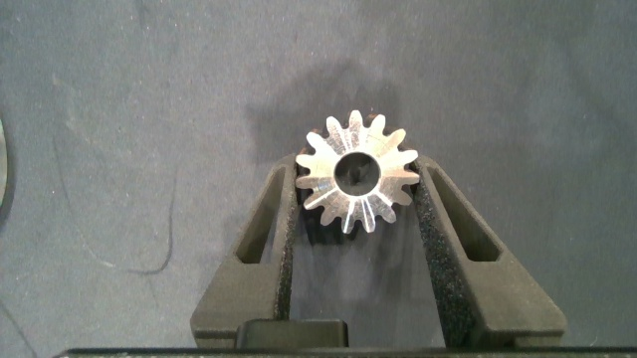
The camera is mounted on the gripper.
The range from the camera to the smaller gear at (x=357, y=171) is 0.119 metres.
The range from the camera to pixel (x=576, y=232) is 0.139 metres.
The range from the camera to pixel (x=60, y=156) is 0.134 metres.
